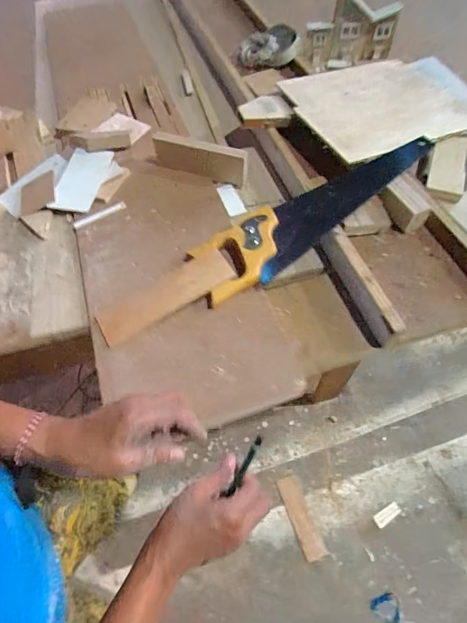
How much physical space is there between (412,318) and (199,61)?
64.7cm

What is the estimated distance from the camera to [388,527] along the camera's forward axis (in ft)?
3.37

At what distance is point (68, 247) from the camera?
52.2 centimetres

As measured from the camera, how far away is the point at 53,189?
1.797ft

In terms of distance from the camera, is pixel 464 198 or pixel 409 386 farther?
pixel 409 386

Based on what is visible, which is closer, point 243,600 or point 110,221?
point 110,221

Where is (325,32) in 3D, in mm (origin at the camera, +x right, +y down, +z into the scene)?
(184, -560, 724)

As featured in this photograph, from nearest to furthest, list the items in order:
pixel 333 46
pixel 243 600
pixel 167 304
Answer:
pixel 167 304
pixel 333 46
pixel 243 600

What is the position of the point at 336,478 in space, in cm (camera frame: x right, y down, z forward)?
(31.0, 50.1, 108.4)

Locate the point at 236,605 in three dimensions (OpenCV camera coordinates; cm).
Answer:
(0.8, 76.3, 93.7)

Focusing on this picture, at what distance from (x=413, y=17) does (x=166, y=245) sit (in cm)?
71.1

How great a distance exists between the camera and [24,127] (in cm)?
63.8

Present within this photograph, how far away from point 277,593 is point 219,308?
90.1cm

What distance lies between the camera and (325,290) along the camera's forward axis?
0.49 meters

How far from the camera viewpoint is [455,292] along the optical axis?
462 mm

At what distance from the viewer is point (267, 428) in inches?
44.78

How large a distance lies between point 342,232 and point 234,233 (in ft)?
0.48

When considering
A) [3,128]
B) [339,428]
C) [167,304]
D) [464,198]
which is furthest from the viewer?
[339,428]

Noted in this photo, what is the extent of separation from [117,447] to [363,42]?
89.9cm

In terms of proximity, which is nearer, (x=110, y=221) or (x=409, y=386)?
(x=110, y=221)

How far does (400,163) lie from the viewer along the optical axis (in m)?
0.53

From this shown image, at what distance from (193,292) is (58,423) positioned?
0.717 feet

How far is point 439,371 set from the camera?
1239 millimetres
